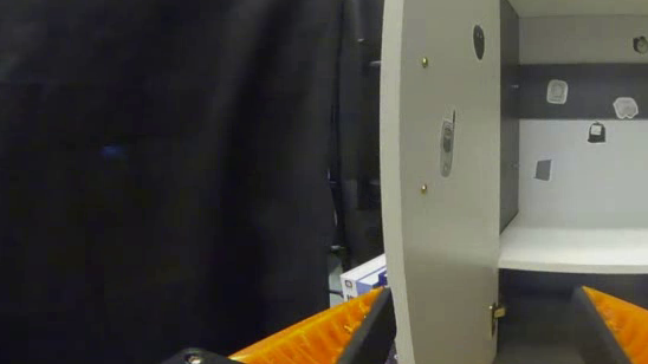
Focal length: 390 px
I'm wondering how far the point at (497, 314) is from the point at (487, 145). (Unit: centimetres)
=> 25.0 cm.
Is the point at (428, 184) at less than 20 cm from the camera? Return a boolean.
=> False
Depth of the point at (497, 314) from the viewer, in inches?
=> 16.5 in.
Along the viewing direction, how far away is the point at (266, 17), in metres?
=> 0.701 m.
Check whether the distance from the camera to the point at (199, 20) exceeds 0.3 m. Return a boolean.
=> True
